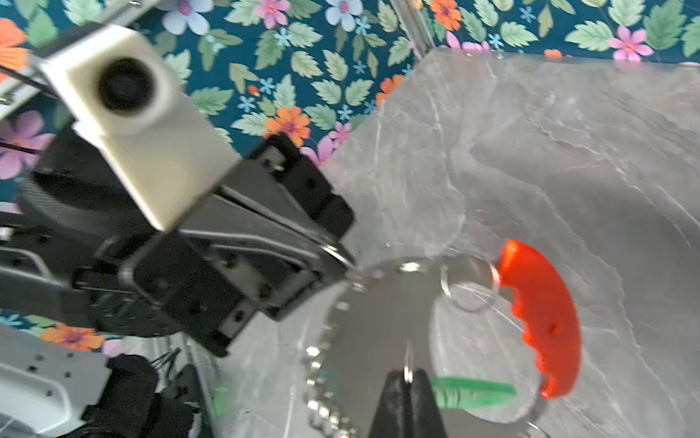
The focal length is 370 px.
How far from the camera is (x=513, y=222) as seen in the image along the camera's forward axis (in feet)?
1.43

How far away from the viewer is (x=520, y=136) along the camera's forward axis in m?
0.51

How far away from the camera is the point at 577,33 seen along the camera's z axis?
0.52 metres

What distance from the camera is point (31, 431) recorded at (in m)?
0.41

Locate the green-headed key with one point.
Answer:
[472,393]

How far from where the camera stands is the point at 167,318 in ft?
0.62

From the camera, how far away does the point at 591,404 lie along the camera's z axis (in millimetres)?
299

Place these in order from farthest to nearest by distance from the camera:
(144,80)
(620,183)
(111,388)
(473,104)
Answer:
1. (473,104)
2. (111,388)
3. (620,183)
4. (144,80)

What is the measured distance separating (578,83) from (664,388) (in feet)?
1.31

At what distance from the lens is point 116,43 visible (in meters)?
0.15

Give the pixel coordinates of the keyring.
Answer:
(383, 316)

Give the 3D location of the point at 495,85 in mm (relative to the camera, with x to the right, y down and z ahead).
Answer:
(261, -223, 603)

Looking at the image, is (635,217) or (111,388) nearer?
(635,217)

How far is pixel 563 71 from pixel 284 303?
0.57m

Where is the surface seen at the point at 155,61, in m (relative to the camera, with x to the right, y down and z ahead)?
(-0.079, -0.062, 0.160)

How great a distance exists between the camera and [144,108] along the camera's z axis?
6.46 inches

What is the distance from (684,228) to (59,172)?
19.37 inches

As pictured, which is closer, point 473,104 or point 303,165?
point 303,165

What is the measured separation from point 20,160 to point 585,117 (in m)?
0.83
